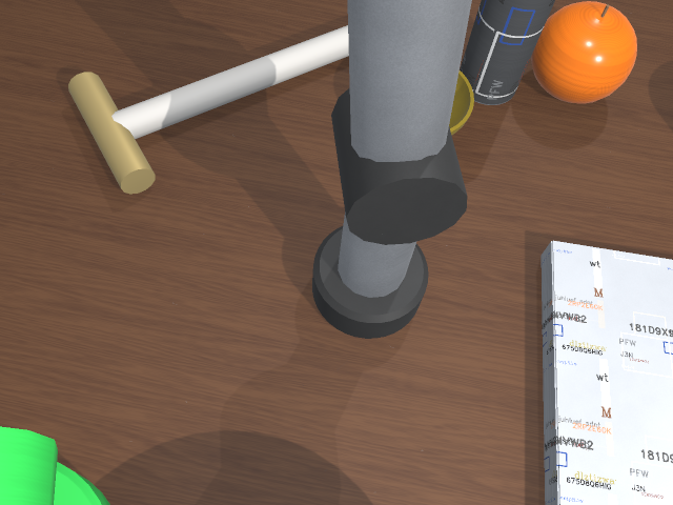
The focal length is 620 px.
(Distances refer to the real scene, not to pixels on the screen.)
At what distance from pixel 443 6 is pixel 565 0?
19.11 inches

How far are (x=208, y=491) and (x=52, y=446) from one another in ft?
0.37

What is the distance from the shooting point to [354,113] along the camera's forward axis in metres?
0.28

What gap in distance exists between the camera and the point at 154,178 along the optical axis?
47.6 cm

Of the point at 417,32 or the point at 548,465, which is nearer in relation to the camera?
the point at 417,32

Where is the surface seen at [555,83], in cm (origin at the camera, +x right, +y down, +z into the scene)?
(18.3, -14.1, 51.8)

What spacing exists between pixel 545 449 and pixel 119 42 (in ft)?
1.57

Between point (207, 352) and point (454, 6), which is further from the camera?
point (207, 352)

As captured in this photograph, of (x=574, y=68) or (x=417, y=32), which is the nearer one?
(x=417, y=32)

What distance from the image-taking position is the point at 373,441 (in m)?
0.40

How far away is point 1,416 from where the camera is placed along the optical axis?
0.39 metres

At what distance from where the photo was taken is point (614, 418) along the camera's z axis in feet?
1.29

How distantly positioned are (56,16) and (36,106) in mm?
108

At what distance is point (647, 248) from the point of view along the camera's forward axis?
0.48 m

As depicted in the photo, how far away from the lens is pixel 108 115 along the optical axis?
0.48m

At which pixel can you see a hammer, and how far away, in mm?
(187, 102), 499 mm

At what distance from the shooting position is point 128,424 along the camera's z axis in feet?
1.30

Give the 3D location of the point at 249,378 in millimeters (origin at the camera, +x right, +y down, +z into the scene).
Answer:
(-57, 83, 414)
